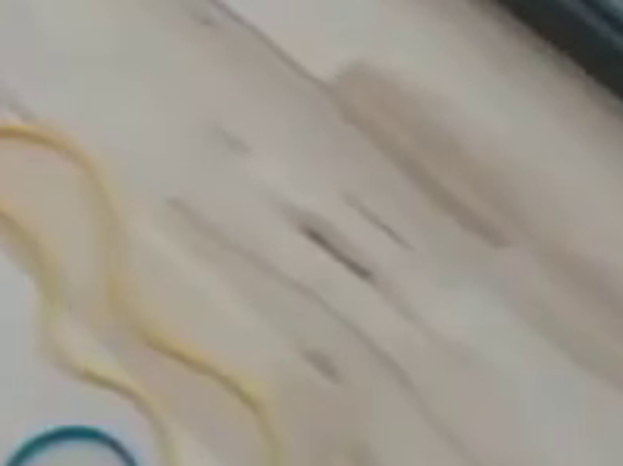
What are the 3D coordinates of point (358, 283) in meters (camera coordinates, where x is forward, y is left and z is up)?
(0.332, -0.016, -0.017)

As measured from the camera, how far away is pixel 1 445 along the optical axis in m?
0.28

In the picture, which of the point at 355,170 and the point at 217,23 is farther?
the point at 217,23

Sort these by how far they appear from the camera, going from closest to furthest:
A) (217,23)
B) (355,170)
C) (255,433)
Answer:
1. (255,433)
2. (355,170)
3. (217,23)

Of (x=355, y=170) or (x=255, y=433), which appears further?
(x=355, y=170)

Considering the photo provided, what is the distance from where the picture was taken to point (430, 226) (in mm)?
351

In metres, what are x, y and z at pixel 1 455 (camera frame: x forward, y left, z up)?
(0.277, 0.084, -0.061)

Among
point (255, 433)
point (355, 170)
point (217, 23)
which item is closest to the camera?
point (255, 433)

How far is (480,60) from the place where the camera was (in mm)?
406

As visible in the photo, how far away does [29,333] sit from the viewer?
0.988 feet

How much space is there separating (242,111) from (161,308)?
0.288 feet

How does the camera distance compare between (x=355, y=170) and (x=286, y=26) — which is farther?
(x=286, y=26)

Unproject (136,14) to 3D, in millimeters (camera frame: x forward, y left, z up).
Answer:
(388, 63, 79)

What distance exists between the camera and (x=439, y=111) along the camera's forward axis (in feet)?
1.27

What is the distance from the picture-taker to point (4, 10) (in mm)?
378

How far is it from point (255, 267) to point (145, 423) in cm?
6.5

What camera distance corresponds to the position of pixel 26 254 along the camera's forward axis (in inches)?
12.50

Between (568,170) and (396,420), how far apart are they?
5.17 inches

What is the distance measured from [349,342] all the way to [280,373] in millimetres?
25

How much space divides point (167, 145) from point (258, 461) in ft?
0.39

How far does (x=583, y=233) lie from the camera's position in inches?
14.27

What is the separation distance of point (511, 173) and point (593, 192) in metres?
0.03

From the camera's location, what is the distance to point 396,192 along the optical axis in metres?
0.36
